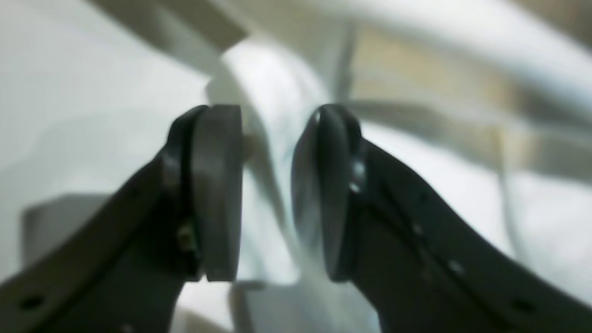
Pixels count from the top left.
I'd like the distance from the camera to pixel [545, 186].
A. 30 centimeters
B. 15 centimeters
B
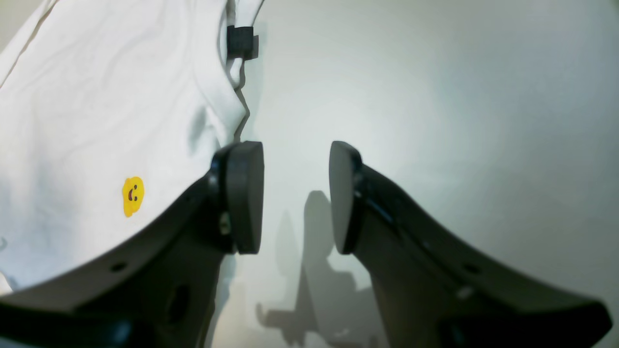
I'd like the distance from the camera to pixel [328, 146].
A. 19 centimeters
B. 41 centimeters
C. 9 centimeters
A
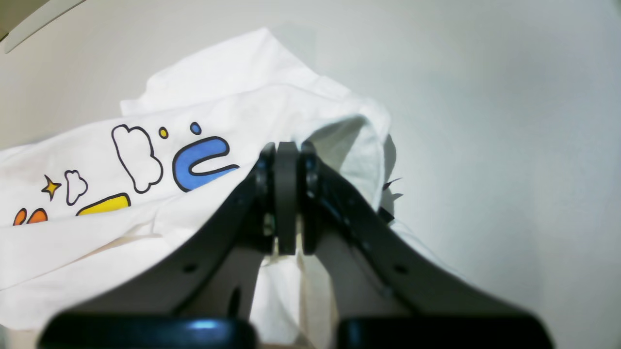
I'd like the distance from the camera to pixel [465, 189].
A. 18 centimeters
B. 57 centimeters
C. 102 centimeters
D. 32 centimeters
A
